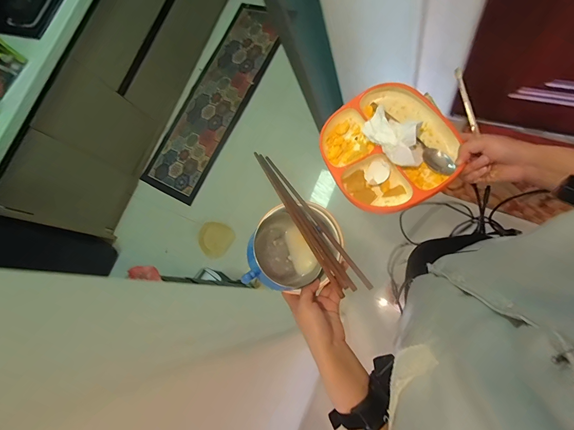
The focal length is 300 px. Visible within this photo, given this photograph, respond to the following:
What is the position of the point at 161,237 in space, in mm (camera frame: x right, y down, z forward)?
(-797, 142, 1900)

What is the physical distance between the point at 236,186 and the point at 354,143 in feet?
4.279

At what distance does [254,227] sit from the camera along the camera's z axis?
1.713 meters

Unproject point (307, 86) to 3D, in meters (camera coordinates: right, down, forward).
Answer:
(0.066, -0.424, 0.993)

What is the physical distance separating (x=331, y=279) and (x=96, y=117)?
5.903 feet

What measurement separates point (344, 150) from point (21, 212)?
5.859 ft

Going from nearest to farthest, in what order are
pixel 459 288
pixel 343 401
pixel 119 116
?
pixel 459 288 < pixel 343 401 < pixel 119 116

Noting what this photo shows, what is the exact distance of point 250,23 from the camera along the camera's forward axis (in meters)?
1.963

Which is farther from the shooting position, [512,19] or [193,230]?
[193,230]

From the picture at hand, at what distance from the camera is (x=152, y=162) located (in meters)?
2.026

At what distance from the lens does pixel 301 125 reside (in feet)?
5.740

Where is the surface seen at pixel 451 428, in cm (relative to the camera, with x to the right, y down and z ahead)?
(11.1, 14.5, 20.3)

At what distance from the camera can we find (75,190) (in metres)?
1.794

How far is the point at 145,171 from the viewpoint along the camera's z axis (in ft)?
6.589

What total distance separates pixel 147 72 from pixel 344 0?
1543 millimetres

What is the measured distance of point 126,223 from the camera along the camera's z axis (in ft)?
6.634

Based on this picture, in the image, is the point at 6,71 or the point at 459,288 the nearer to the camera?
the point at 459,288

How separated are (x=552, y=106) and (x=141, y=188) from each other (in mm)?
2202

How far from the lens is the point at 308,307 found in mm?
401

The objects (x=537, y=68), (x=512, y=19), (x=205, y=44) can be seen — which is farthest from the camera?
(x=205, y=44)

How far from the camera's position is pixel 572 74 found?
1.079m

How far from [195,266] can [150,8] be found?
1503 millimetres

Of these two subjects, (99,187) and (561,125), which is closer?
(561,125)
